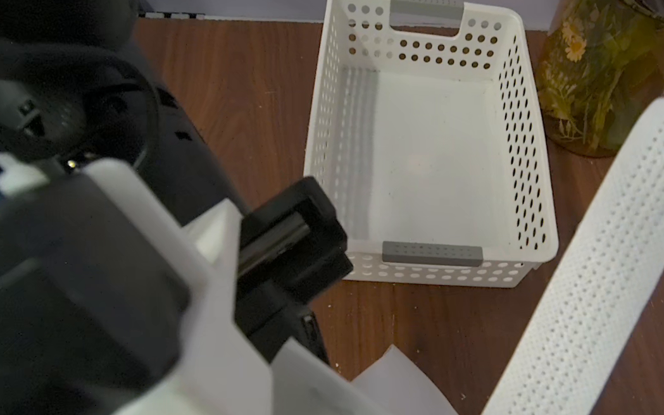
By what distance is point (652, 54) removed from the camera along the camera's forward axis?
1.219 feet

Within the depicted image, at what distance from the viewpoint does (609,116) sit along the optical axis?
0.439 m

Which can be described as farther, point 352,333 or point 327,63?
point 327,63

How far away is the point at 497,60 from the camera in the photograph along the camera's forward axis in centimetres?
52.2

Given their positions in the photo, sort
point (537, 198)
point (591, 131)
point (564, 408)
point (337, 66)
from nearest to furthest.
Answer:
point (564, 408) → point (537, 198) → point (591, 131) → point (337, 66)

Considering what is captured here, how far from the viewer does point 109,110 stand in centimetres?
15.2

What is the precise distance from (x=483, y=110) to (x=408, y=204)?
0.168m

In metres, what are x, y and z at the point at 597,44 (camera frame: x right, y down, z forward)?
(0.257, -0.146, 0.397)

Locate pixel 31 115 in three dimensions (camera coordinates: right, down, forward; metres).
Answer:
(-0.081, -0.022, 0.139)

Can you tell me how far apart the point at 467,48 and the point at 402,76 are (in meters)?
0.085

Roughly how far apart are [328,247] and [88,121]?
8.0cm

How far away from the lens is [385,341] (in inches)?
14.95

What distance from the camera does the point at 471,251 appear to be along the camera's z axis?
344 mm

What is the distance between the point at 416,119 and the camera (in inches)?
20.57

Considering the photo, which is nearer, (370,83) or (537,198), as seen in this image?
(537,198)

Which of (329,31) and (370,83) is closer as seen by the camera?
(329,31)

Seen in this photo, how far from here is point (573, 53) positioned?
422mm

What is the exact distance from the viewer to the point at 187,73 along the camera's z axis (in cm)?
57.1

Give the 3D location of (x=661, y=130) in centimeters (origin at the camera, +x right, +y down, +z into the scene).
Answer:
(9.0, -2.0, 10.6)

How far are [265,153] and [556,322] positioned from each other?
424 mm

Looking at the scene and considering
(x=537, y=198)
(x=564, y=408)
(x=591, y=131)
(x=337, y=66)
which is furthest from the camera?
(x=337, y=66)

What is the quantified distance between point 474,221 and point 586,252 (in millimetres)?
345

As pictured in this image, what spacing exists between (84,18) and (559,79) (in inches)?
18.28
